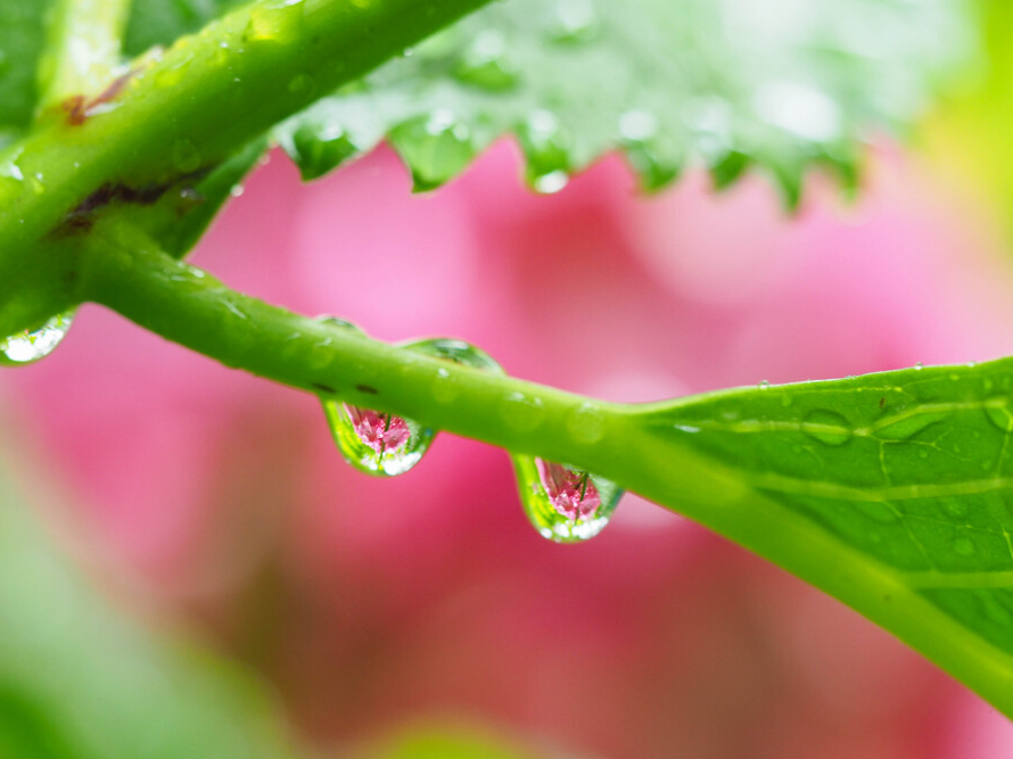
(1) Depth estimate for the plant stem at [339, 357], please. Report lengths in mm.
Solution: about 60 millimetres
(2) Please compute the straight-line distance between point [347, 1] and the plant stem at [339, 357]. Report lengths in mm.
Solution: about 12 millimetres
(3) the depth at point [814, 403]? Report lengths in mm.
Solution: about 65 millimetres
(4) Calculate the distance from point [271, 85] to point [814, 403]. Report lengths in mm.
Solution: about 22 millimetres
(5) Give the depth of point [271, 85] relative to the camera. Report lengths in mm.
Solution: about 60 millimetres
(6) Report the depth value at point [347, 1]. Report lengths in mm.
Solution: about 60 millimetres
(7) Depth to point [256, 48], please. Report lengths in mm.
Solution: about 60 millimetres
